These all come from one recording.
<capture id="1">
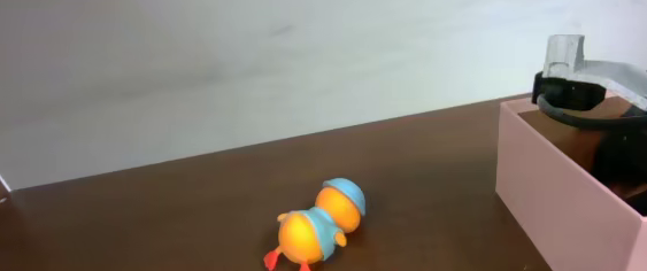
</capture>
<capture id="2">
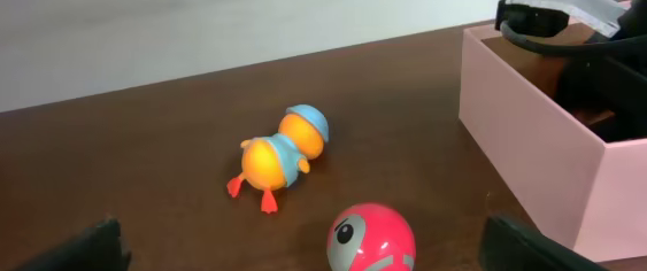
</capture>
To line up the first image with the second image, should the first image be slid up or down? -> Up
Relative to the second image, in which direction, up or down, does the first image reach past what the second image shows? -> Up
